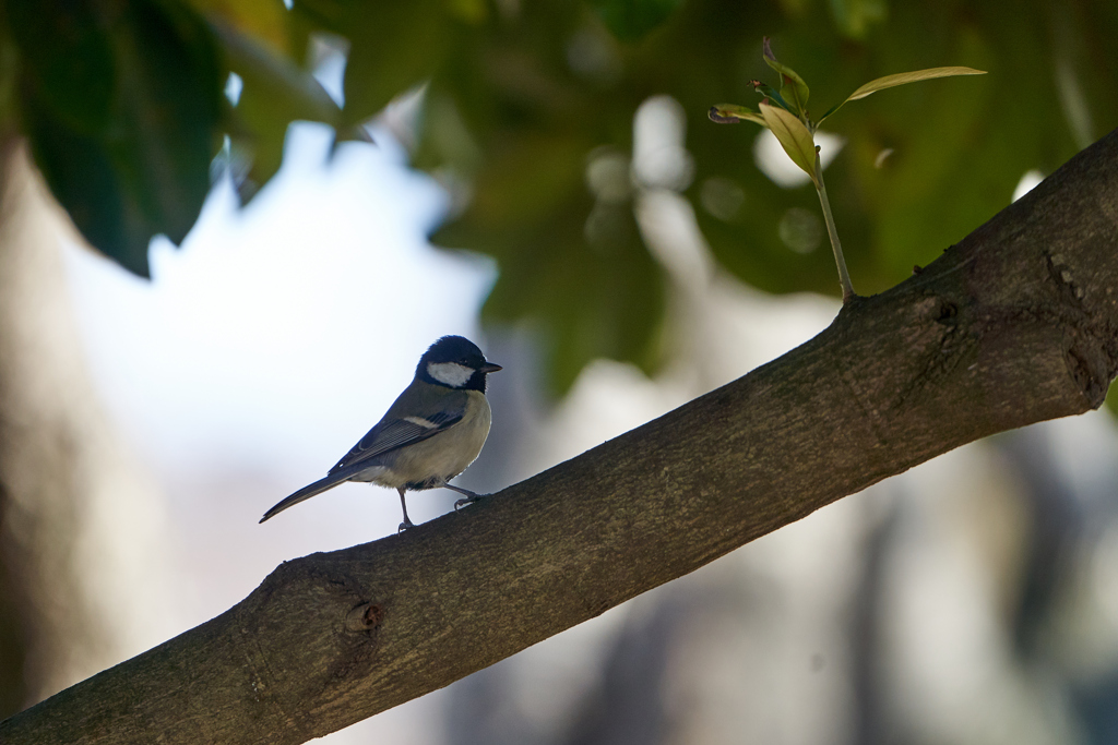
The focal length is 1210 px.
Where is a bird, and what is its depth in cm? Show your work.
Location: (421, 430)
Edge pixels: (261, 521), (494, 363)
Apparent size = sqrt((494 - 261)**2 + (521 - 363)**2) = 282 px
True size ~ 13.3 cm
Distance from the camera = focal length * true size / apparent size = 1210 * 13.3 / 282 = 57.1 cm
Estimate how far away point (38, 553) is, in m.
0.61
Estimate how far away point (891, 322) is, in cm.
34.8
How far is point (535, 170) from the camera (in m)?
0.54
